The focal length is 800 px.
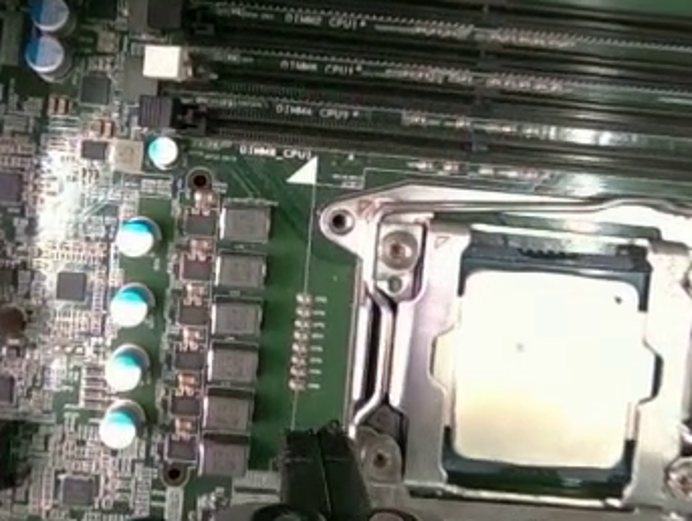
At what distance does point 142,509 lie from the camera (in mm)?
183

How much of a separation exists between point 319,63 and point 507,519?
4.34 inches

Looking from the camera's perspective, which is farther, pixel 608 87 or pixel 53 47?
pixel 608 87

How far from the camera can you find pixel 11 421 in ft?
0.580

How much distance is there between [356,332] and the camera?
18.1 cm

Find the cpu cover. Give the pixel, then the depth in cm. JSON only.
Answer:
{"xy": [388, 297], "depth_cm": 18.0}

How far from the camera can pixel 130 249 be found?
168 millimetres

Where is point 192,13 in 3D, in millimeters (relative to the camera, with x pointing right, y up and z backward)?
(-32, 51, -160)

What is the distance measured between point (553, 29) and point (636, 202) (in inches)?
1.71

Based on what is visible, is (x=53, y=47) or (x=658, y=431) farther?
(x=658, y=431)

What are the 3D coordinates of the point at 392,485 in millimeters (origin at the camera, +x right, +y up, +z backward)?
(10, -48, -178)

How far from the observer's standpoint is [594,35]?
18.2 cm

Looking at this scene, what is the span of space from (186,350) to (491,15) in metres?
0.101

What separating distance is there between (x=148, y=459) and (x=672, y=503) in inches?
4.65

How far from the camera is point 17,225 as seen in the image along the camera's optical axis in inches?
6.81

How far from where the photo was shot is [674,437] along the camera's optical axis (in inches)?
7.38

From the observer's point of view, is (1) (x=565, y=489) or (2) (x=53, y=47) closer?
(2) (x=53, y=47)

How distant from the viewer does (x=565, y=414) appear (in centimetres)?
18.3
